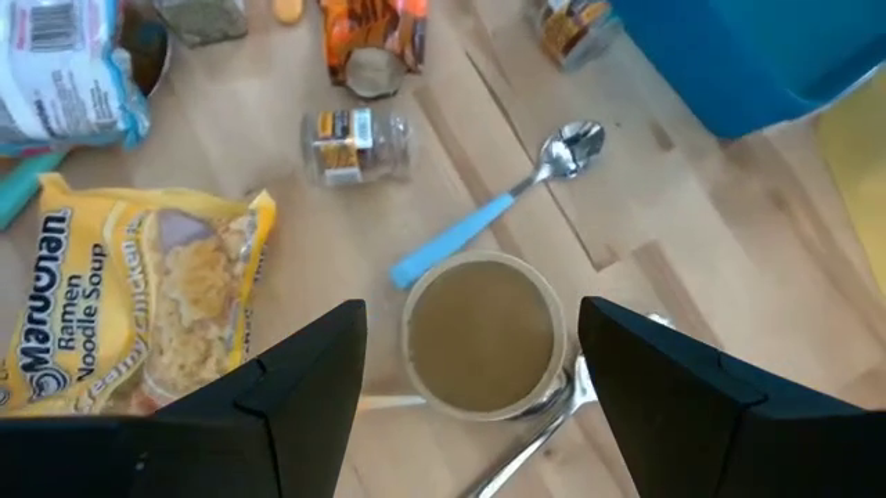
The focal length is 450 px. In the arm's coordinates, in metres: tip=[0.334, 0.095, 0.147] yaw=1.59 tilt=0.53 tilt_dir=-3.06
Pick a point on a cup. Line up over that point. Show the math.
Cup: at (483, 334)
Where the gripper would land: (477, 323)
Error right in the image ≈ 0.003 m
Error up in the image ≈ -0.004 m
Image right, in the arm's axes = (cos(yaw), sin(yaw)) = (cos(1.59), sin(1.59)) = (-0.019, 1.000)
Image up, in the arm's axes = (-sin(yaw), cos(yaw)) = (-1.000, -0.019)
Move = error right * image right + error up * image up = 0.003 * (-0.019, 1.000) + (-0.004) * (-1.000, -0.019) = (0.004, 0.003) m
Goal = tip + move = (0.334, 0.095) + (0.004, 0.003) = (0.338, 0.098) m
Length of the move = sqrt(0.004^2 + 0.003^2) = 0.005 m
Lined up to begin with (within 0.02 m)? 0.005 < 0.02, so yes
